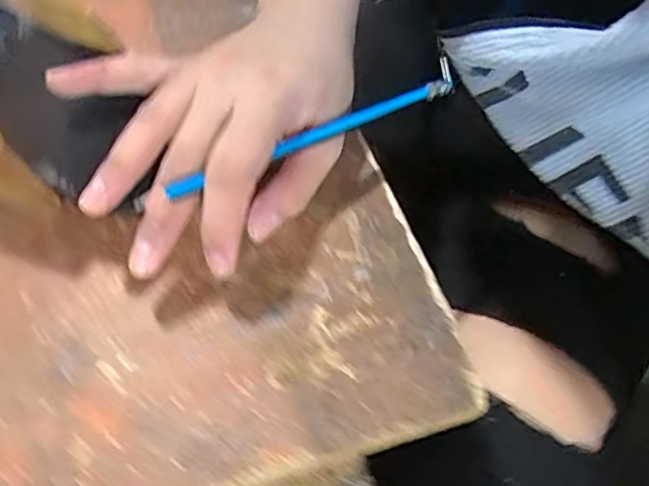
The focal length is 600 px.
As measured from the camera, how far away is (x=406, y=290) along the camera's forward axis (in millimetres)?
273

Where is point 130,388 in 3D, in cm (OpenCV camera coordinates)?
(-8.1, 6.0, 25.0)

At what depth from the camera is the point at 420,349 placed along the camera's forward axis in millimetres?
259

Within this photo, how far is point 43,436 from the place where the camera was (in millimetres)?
238

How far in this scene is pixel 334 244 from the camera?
0.28 meters

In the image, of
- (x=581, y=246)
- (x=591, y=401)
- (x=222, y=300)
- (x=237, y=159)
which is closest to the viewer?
(x=237, y=159)

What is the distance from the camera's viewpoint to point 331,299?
0.27 meters

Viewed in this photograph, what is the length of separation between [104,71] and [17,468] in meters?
0.17

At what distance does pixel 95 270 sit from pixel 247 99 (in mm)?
105

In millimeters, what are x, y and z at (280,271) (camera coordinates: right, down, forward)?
(-20, 13, 276)

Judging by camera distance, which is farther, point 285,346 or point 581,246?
point 581,246

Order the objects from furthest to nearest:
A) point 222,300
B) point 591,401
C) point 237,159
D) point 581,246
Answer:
point 581,246
point 591,401
point 222,300
point 237,159

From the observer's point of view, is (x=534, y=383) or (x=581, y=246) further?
(x=581, y=246)

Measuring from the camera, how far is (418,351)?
0.26 meters

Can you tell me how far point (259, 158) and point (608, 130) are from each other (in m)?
0.14

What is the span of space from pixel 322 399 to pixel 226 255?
0.07 meters

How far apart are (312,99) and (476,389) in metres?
0.15

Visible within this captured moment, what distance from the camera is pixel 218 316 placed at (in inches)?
10.43

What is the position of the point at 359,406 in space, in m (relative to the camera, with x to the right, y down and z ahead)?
(0.014, 0.067, 0.246)

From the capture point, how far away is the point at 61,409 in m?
0.24

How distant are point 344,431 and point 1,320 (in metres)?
0.16

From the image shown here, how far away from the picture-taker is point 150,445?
0.779ft
